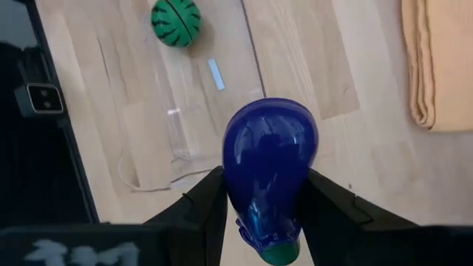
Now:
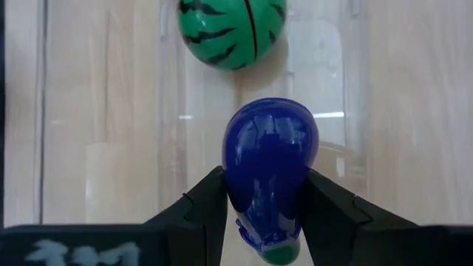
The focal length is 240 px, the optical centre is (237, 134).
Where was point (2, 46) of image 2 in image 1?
[53, 67]
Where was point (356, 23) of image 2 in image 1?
[239, 10]
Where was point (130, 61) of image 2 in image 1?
[131, 57]
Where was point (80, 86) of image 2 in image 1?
[106, 77]
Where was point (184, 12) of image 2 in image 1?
[155, 25]
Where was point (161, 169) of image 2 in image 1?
[162, 109]
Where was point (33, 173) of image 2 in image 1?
[92, 133]
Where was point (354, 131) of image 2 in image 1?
[250, 63]
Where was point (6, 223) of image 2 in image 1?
[84, 165]
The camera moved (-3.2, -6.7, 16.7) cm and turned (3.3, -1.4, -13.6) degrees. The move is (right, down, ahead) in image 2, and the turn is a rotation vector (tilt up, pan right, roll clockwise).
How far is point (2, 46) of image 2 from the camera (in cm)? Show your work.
In image 1: (53, 67)
Lens distortion: small
Without the rotation = (53, 67) rotated by (-3.3, 1.4, 13.6) degrees = (84, 44)
Parallax in x = 84 - 2 = 82 px
Pixels from centre = 84 - 237 = -153 px
Depth = (focal length · move right - pixels from centre · move ahead) / parallax = (240 · (-3.2) - (-153) · 16.7) / 82 = (-768 - (-2555.1)) / 82 = 1787.1 / 82 = 21.8 cm
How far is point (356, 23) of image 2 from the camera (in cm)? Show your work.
In image 1: (239, 10)
Lens distortion: small
Without the rotation = (239, 10) rotated by (-3.3, 1.4, 13.6) degrees = (271, 31)
Parallax in x = 271 - 356 = -85 px
Pixels from centre = 271 - 237 = 34 px
Depth = (focal length · move right - pixels from centre · move ahead) / parallax = (240 · (-3.2) - 34 · 16.7) / (-85) = (-768 - 567.8) / (-85) = -1335.8 / (-85) = 15.7 cm
